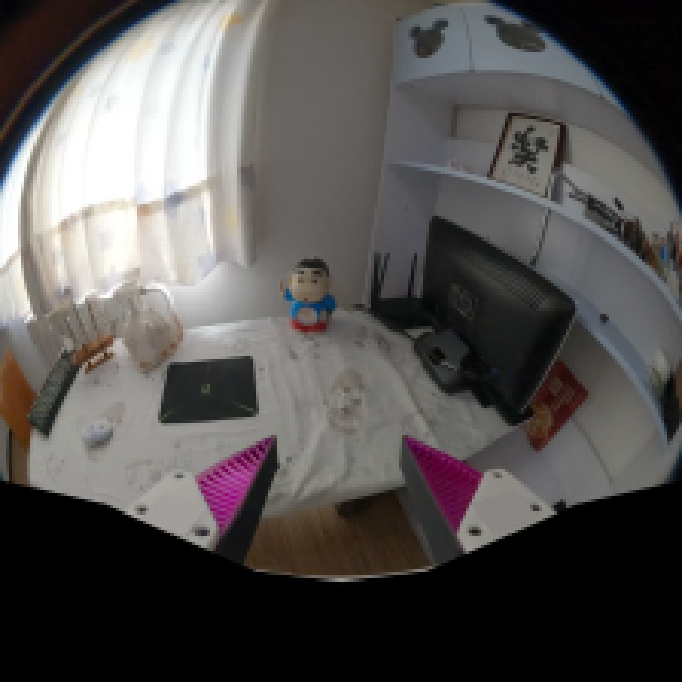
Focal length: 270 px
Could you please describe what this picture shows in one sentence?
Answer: A fisheye view shows a desk with a white cover by a curtained window, with a black mat, a cartoon figurine and a dark monitor on it, and shelves on the right.
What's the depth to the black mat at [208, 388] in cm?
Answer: 60.0
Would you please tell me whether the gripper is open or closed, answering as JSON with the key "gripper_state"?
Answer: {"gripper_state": "open"}
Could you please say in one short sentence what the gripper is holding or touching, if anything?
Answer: The gripper isn't holding or touching anything.
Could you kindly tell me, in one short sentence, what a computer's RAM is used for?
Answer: RAM temporarily stores the data and programs a computer is actively using.
